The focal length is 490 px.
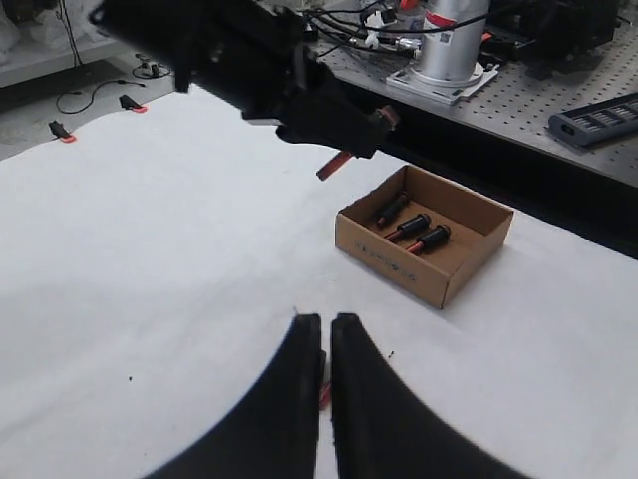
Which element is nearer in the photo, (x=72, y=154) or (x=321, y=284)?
(x=321, y=284)

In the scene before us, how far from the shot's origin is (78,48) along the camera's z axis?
227.7 centimetres

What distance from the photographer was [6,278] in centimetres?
53.1

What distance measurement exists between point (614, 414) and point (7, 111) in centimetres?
253.0

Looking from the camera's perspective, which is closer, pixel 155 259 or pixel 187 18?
pixel 187 18

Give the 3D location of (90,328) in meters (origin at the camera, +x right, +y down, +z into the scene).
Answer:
(-0.232, 0.112, 0.485)

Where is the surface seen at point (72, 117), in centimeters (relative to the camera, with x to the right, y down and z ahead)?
(-112.7, -44.1, 218.6)

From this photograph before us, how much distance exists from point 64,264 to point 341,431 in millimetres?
544

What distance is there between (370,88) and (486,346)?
1.544 feet

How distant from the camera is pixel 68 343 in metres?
0.471

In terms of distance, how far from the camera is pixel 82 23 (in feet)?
7.664

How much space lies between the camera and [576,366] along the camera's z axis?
1.539ft

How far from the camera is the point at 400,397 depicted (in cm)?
8.1

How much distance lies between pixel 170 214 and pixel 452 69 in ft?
1.585

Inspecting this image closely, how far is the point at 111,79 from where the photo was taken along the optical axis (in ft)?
8.145

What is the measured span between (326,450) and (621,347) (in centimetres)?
31.4

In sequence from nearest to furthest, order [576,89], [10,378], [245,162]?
[10,378]
[245,162]
[576,89]

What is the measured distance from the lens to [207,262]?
55.9cm

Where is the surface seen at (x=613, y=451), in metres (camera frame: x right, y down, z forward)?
(0.242, 0.197, 0.406)

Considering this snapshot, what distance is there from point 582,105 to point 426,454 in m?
0.834

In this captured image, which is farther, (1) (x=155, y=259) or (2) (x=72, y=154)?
(2) (x=72, y=154)

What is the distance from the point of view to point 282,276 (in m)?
0.545

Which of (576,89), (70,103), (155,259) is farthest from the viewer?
(70,103)
